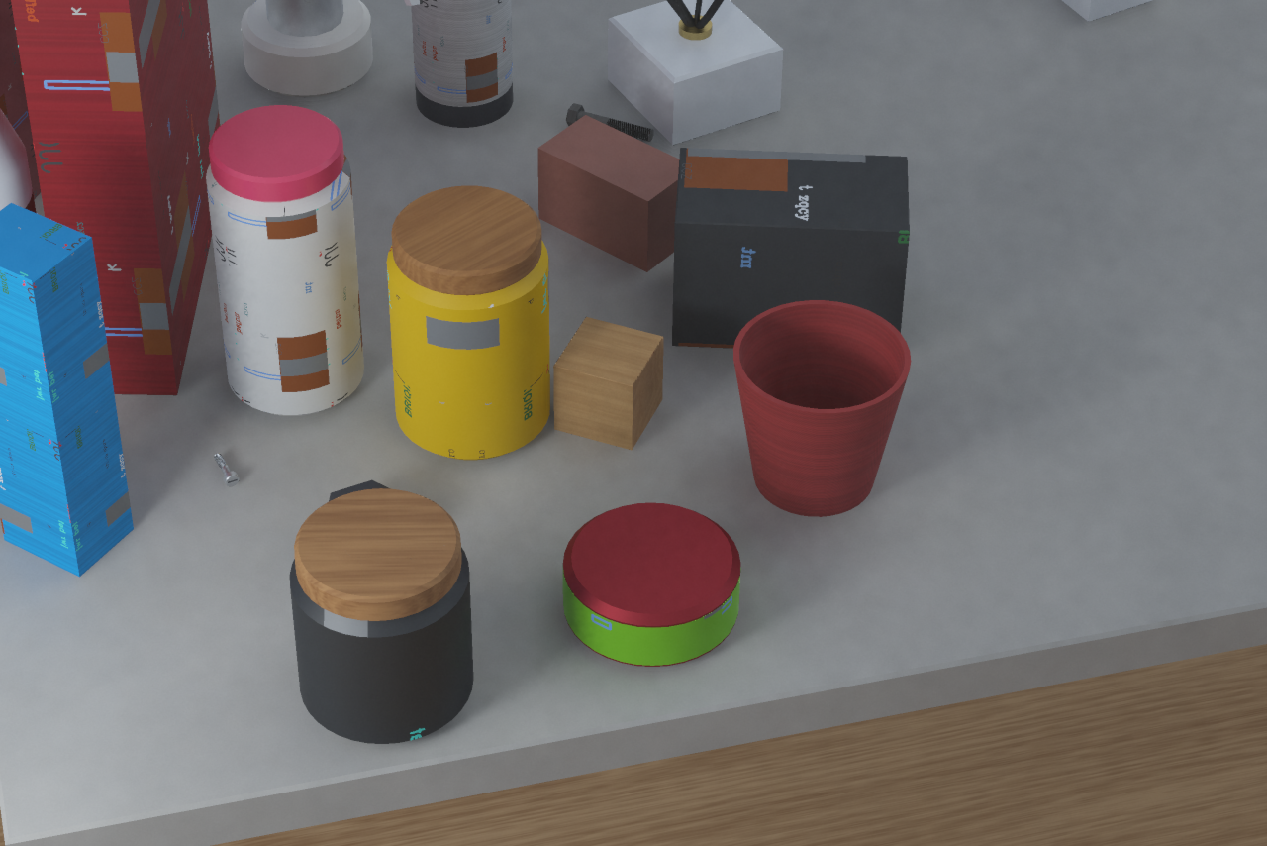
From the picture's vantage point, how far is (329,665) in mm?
1283

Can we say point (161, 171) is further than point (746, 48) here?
No

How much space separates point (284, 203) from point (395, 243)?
0.188ft

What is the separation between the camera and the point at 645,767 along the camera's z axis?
2.40 m

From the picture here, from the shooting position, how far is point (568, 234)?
5.288 feet

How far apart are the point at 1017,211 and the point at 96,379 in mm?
560

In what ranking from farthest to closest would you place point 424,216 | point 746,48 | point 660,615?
point 746,48, point 424,216, point 660,615

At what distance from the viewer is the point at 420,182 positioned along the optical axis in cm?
164.8

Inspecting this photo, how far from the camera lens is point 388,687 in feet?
4.21

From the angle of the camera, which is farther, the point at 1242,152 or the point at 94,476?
the point at 1242,152

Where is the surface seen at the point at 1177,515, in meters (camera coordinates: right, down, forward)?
(0.274, 0.047, 1.439)

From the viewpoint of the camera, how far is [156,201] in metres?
1.43

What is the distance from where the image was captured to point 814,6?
1.79m

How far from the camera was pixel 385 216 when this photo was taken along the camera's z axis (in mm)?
1623

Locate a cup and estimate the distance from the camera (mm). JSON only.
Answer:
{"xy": [819, 374], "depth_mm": 1459}

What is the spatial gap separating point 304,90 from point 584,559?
46.6 centimetres

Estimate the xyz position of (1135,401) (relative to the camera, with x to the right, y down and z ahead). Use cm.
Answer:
(26.5, -1.1, 150.6)

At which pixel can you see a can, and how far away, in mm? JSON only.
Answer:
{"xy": [651, 584], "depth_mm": 1347}

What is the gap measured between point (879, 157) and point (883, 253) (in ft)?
0.22
